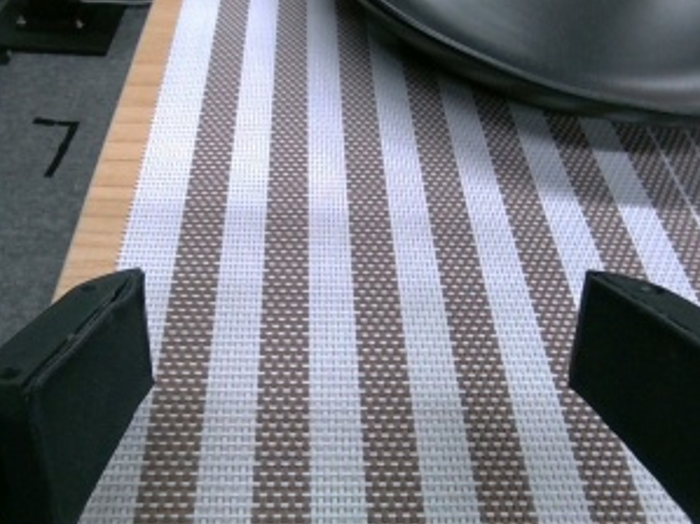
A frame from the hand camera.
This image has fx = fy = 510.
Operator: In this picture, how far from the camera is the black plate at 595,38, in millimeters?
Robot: 201
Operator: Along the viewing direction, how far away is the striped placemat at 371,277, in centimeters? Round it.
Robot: 13
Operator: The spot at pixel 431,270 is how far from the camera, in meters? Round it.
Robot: 0.13
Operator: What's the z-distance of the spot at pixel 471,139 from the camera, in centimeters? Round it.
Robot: 16
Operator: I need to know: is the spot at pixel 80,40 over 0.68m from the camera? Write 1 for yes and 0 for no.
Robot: 1
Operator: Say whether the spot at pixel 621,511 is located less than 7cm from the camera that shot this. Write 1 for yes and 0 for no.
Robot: 0
